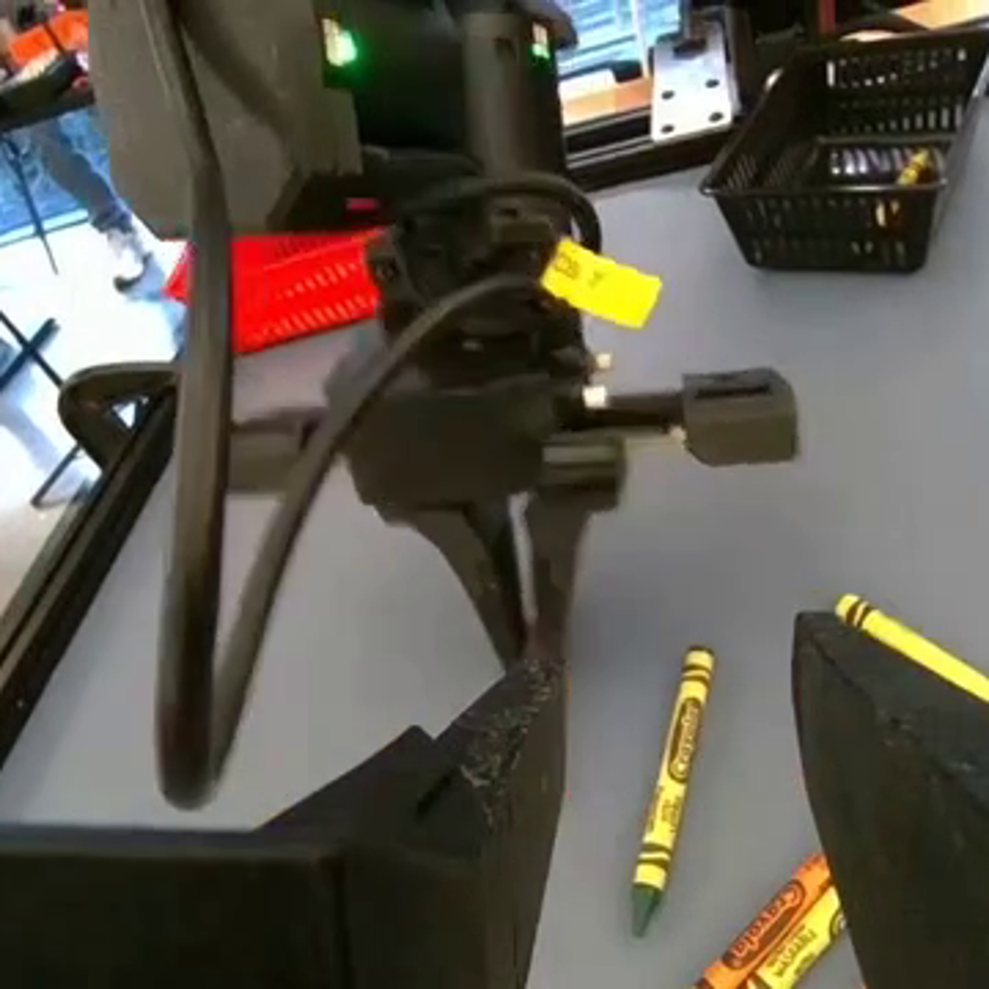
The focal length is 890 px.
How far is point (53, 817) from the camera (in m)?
0.329
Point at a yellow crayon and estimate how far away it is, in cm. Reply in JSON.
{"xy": [666, 811], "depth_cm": 25.8}
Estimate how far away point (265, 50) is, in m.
0.176
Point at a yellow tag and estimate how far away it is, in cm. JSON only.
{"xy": [611, 289], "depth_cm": 24.8}
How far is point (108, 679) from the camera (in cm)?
37.4
